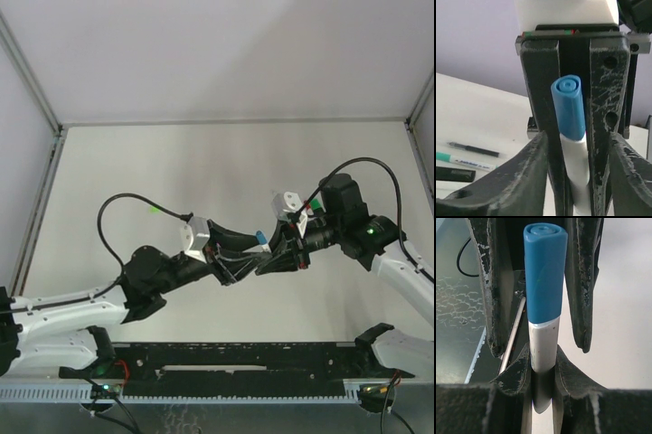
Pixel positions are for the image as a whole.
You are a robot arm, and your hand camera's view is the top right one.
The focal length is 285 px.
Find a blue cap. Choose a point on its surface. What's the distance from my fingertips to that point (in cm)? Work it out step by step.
Where the fingertips would meet: at (578, 139), depth ≈ 14.9 cm
Blue cap: at (569, 108), depth ≈ 11.6 cm
Ahead = object depth − fingertip depth = 11.6 − 14.9 = -3.3 cm
Right of the fingertips ≈ -0.3 cm
Down from the fingertips ≈ -1.7 cm
Total distance = √(ahead² + right² + down²) = √((-3.3)² + (-0.3)² + (-1.7)²) = 3.7 cm
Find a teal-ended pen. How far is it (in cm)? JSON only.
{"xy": [462, 160], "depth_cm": 50.8}
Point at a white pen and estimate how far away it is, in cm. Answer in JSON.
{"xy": [579, 178], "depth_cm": 15.2}
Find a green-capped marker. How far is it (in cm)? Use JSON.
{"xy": [442, 174], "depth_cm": 47.1}
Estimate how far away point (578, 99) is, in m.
0.115
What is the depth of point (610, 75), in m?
0.154
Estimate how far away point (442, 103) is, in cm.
66.0
